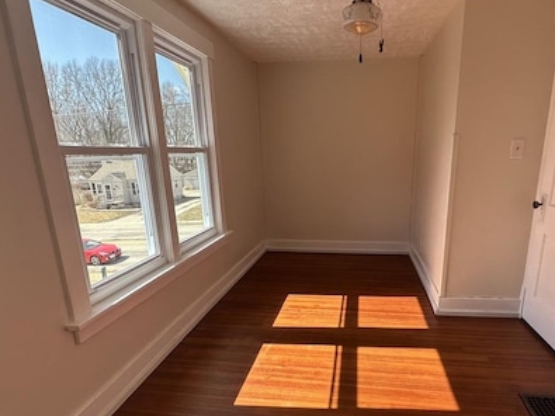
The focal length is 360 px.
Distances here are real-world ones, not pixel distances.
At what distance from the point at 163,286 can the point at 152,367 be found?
0.52m

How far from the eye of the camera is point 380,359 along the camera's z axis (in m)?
2.21

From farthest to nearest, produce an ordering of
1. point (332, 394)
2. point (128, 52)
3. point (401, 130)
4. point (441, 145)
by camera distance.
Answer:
point (401, 130) → point (441, 145) → point (128, 52) → point (332, 394)

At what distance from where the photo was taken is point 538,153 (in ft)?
8.03

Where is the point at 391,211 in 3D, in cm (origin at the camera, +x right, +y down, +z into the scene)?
(148, 6, 454)

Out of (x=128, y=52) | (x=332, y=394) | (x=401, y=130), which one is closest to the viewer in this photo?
(x=332, y=394)

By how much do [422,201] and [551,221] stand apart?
163 centimetres

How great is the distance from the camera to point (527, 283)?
2527 mm

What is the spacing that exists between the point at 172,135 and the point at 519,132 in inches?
98.4

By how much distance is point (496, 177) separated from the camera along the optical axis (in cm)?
254

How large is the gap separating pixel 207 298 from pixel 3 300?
1783 mm

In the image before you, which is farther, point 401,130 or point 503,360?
point 401,130

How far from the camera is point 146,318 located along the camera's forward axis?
2295mm

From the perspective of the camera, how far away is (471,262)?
266 cm

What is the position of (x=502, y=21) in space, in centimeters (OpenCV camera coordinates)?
(150, -122, 243)

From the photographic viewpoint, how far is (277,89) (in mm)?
4654

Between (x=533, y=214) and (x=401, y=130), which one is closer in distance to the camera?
(x=533, y=214)

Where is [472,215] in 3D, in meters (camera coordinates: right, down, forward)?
(1.49, 0.06, 2.62)

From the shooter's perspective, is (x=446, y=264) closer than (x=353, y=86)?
Yes

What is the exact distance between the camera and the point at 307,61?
14.8 feet

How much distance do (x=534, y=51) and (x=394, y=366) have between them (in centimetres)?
228

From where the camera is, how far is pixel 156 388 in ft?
6.89

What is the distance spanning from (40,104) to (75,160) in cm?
35
